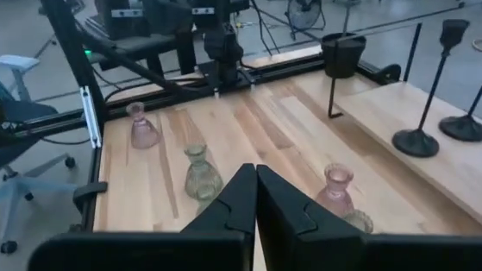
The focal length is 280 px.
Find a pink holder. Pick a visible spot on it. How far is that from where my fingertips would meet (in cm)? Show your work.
Where the fingertips would meet: pixel (256, 174), depth: about 10.9 cm
Pink holder: pixel (140, 126), depth: about 62.7 cm
Forward = object depth - fingertip depth = 62.7 - 10.9 = 51.8 cm
Right of the fingertips: about -21.0 cm
Down from the fingertips: about -1.9 cm
Distance = sqrt(forward^2 + right^2 + down^2) = sqrt(51.8^2 + (-21.0)^2 + (-1.9)^2) = 55.9 cm
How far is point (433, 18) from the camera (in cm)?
380.8
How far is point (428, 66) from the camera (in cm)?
269.8
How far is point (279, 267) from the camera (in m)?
0.069
